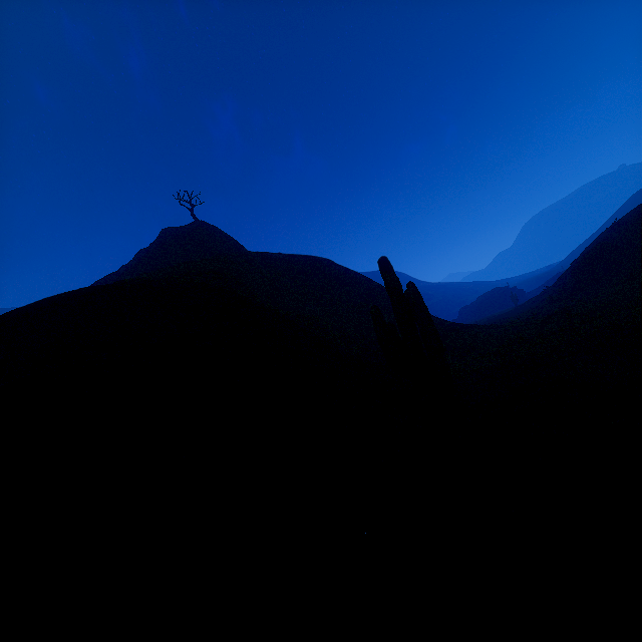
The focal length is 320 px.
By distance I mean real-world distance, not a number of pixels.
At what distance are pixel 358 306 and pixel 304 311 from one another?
5205 mm

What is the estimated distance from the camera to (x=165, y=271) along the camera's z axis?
18.9 m

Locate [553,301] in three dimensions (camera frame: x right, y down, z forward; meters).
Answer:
(19.86, -1.67, 27.45)

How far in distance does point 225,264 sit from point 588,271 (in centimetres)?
2600

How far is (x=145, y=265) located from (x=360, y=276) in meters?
20.4

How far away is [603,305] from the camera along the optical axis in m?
16.2

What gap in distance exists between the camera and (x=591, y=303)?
18.6 m

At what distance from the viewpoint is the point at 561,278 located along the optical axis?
32000mm

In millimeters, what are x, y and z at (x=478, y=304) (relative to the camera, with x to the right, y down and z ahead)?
(35837, -3754, 72812)

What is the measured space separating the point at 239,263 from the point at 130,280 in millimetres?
10285

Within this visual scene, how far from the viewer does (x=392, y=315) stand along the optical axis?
23.9 meters

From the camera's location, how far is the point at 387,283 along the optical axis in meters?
8.41

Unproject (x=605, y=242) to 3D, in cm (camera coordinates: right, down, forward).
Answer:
(2101, -582, 2372)

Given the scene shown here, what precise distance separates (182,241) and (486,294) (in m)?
69.5

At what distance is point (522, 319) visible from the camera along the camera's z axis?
85.4 feet

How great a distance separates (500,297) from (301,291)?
62.2 m

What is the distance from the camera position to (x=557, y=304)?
82.3ft

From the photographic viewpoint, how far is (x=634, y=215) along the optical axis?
29.6m
